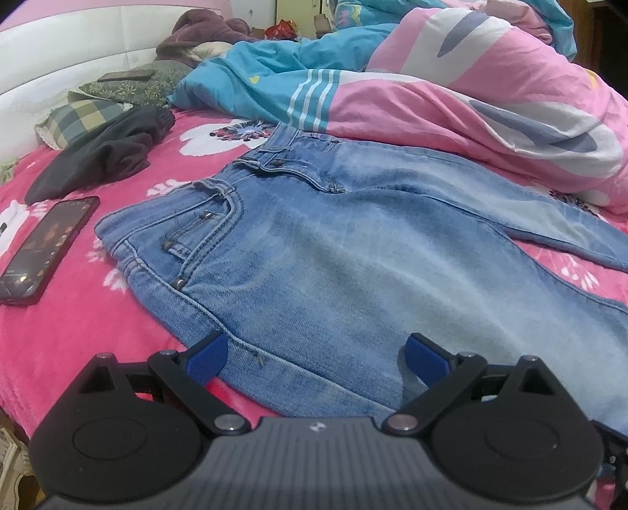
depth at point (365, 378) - 13 cm
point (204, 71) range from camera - 53 cm
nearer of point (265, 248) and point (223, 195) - point (265, 248)
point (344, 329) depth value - 15 cm
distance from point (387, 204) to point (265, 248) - 11 cm
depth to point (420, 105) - 41 cm
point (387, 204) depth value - 24 cm
